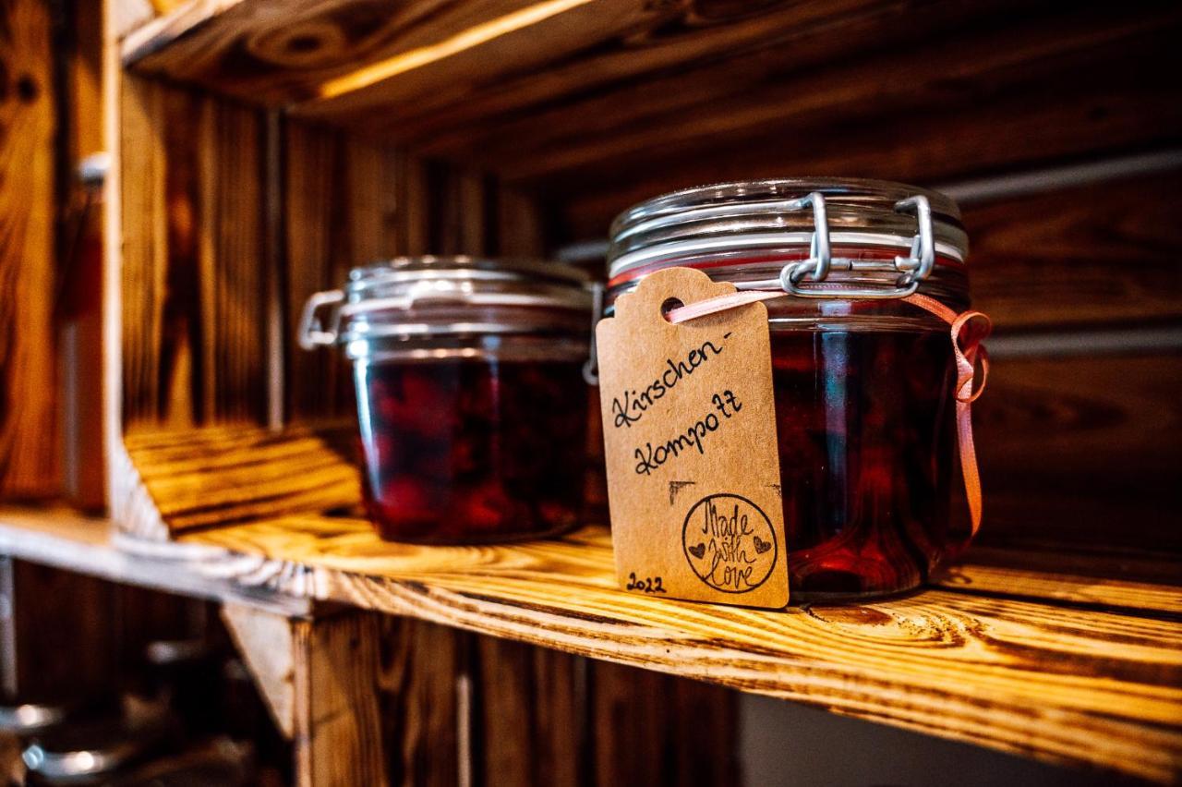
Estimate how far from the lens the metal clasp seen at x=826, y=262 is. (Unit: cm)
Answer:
~30.5 cm.
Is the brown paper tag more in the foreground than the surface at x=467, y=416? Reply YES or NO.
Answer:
YES.
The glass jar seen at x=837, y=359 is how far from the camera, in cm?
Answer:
~31.8 cm.
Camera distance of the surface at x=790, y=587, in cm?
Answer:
~32.5 cm.
